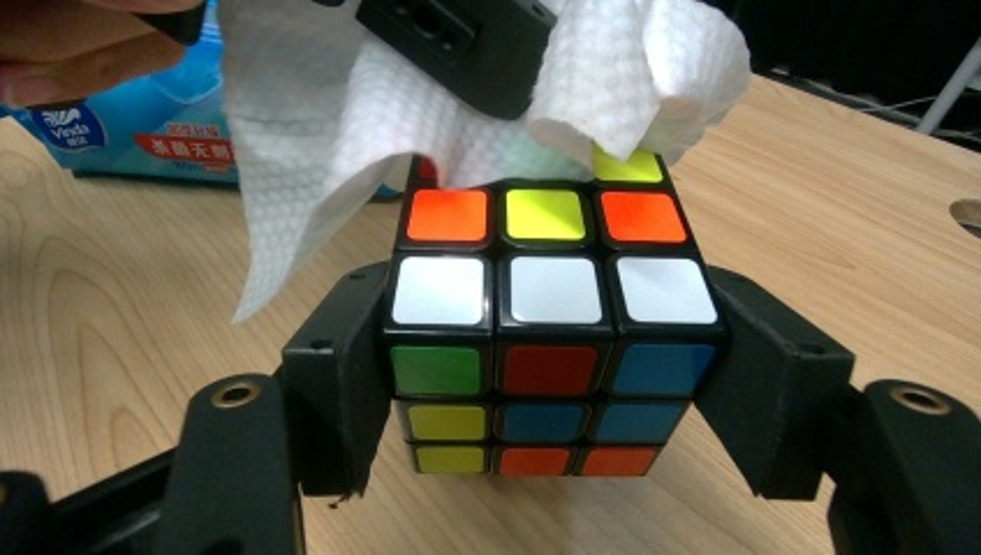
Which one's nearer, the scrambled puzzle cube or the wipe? The scrambled puzzle cube.
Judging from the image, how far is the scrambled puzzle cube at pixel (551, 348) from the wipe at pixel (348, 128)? Around 6.2 cm.
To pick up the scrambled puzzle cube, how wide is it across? Around 5.4 cm.
